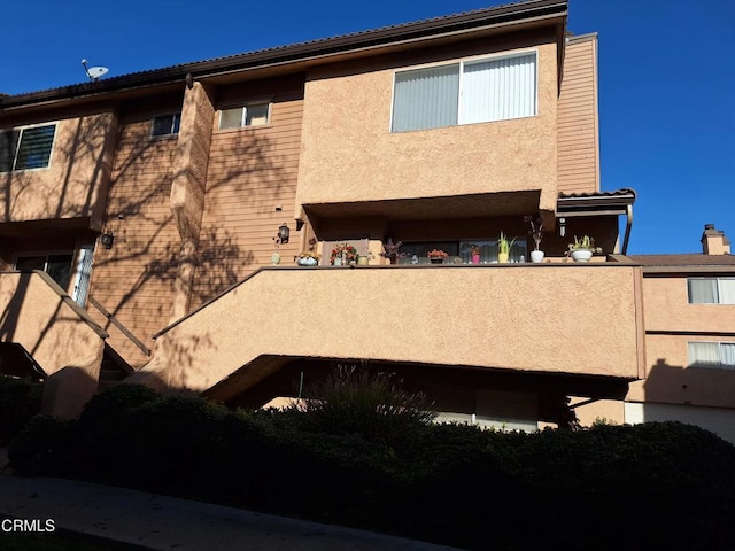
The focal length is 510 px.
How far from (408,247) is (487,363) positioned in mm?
4300

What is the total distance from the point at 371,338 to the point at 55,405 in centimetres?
597

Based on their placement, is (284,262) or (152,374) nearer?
(152,374)

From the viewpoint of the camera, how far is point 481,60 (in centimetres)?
1020

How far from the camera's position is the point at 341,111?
11.1 m

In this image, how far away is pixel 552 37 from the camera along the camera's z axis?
970 cm

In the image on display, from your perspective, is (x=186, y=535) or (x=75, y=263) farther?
(x=75, y=263)

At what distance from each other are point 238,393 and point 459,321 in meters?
5.13

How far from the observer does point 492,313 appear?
7895mm

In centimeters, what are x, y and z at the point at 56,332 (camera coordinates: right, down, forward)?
(-655, 120, 1067)

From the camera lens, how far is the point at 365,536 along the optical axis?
533 cm

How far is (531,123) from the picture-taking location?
940 cm

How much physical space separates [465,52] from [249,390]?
330 inches

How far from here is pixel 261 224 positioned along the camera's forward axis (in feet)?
39.1

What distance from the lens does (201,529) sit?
539 cm

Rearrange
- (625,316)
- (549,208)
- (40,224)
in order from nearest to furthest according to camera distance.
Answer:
(625,316), (549,208), (40,224)

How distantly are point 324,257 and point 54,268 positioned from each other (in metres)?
9.05

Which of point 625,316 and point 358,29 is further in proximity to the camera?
point 358,29

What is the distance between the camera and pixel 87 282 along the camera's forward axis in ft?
45.4

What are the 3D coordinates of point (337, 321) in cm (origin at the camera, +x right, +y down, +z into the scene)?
(-53, 81, 879)

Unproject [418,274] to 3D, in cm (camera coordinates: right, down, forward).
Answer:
(85, -1, 845)

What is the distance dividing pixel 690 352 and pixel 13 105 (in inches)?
977

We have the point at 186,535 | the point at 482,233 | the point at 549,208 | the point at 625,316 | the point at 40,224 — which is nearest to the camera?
the point at 186,535
